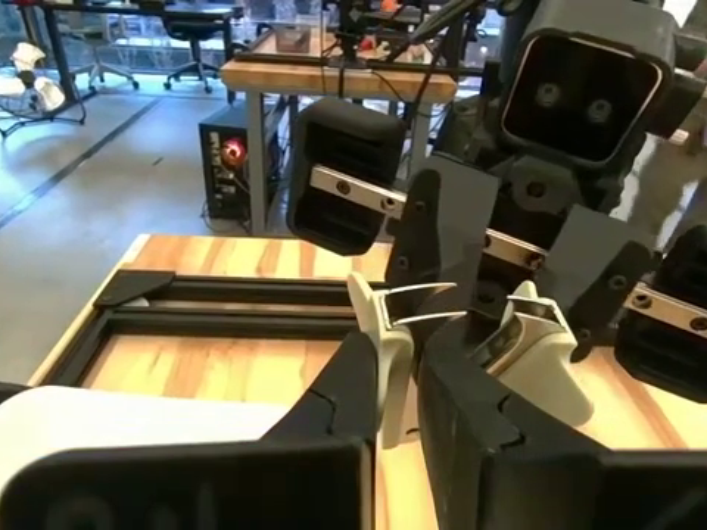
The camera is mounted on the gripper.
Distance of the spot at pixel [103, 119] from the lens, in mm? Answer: ~3395 mm.
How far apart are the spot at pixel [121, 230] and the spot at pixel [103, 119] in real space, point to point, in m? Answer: ~1.711 m.
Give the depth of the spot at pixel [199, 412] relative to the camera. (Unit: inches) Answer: ~11.1 in.
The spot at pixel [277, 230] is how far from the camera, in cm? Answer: ~200.6 cm.
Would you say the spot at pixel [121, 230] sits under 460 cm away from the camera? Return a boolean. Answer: True
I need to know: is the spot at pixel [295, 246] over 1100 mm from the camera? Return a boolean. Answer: False
